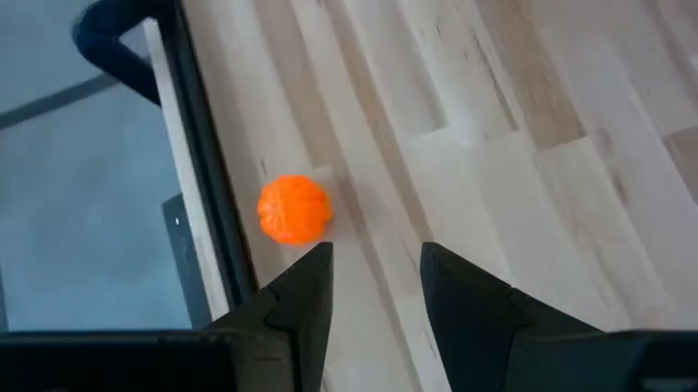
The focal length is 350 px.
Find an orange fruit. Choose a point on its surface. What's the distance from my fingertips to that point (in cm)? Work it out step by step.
Where the fingertips would meet: at (384, 261), depth ≈ 11.0 cm
Orange fruit: at (295, 206), depth ≈ 24.2 cm
Forward = object depth − fingertip depth = 24.2 − 11.0 = 13.2 cm
Right of the fingertips ≈ -4.9 cm
Down from the fingertips ≈ -1.4 cm
Total distance = √(forward² + right² + down²) = √(13.2² + (-4.9)² + (-1.4)²) = 14.1 cm
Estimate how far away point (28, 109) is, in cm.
131.1
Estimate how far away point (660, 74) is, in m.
0.260
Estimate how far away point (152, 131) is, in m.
1.221
